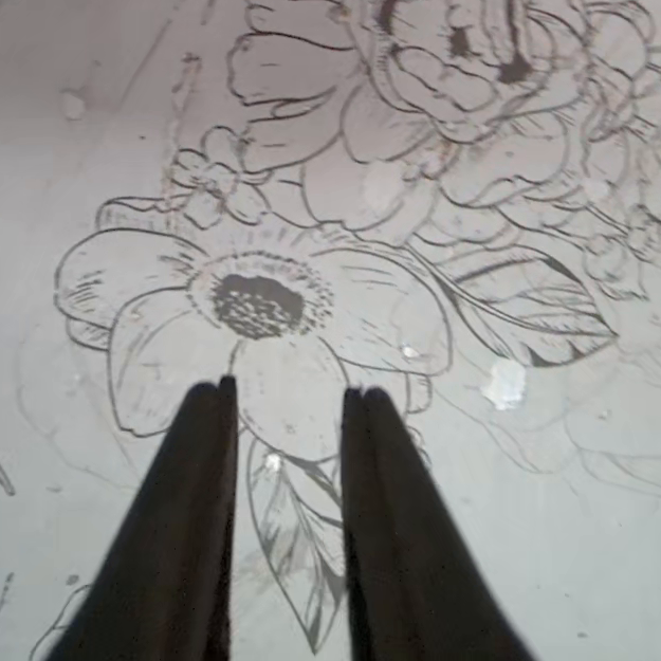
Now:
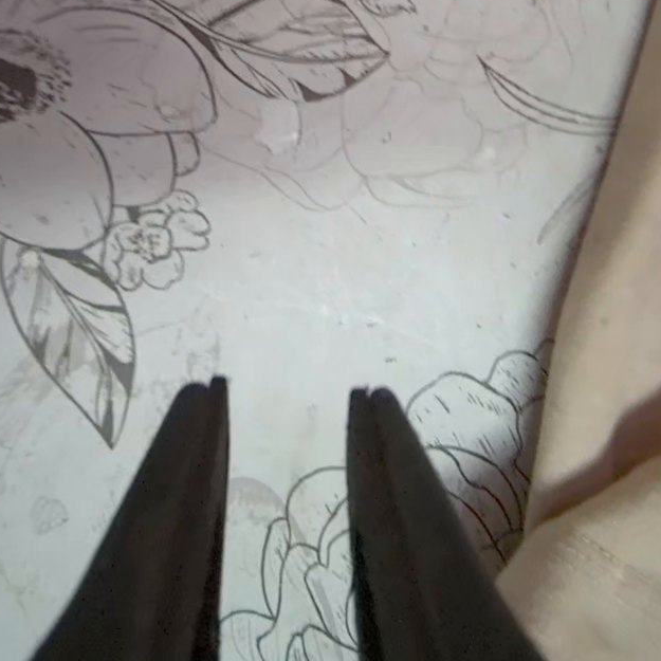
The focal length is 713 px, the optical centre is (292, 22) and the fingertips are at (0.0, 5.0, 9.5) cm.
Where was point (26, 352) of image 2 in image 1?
[257, 545]
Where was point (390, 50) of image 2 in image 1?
[619, 332]
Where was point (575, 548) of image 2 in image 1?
out of view
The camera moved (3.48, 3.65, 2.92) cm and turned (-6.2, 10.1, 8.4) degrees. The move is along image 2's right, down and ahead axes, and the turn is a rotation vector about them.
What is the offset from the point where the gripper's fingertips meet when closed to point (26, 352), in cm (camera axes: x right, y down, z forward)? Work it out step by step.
Match in image 1: (257, 545)
Lens distortion: small
With the camera's turn undone = (257, 545) rotated by (6.2, -10.1, -8.4) degrees = (204, 450)
Shift in x = 204 - 26 = 178 px
Pixels from centre = 204 - 292 = -88 px
Depth = (focal length × move right - pixels from centre × move ahead) / shift = (713 × 3.48 - (-88) × 2.92) / 178 = (2481.24 - (-256.96)) / 178 = 2738.2 / 178 = 15.4 cm
Right of the camera ≈ -5.7 cm
Down from the camera ≈ 6.7 cm
Offset = (right, down, depth) - fingertips = (-5.7, 6.7, 15.4) - (0.0, 5.0, 9.5) = (-5.7, 1.7, 5.9) cm
Would closing now pinch that exact spot? no
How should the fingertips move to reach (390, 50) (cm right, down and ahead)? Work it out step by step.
Match in image 1: (619, 332)
Lens distortion: small, but non-square pixels can throw off triangulation
Depth ≈ 17.1 cm
Right of the camera = (x - centre x) × depth / focal length = (390 - 292) × 17.1 / 713 = 2.4 cm
Down from the camera = (y - centre y) × depth / focal length = (50 - 22) × 17.1 / 713 = 0.7 cm
Offset = (right, down, depth) - fingertips = (2.4, 0.7, 17.1) - (0.0, 5.0, 9.5) = (2.4, -4.3, 7.6) cm
Would closing now pinch that exact spot? no
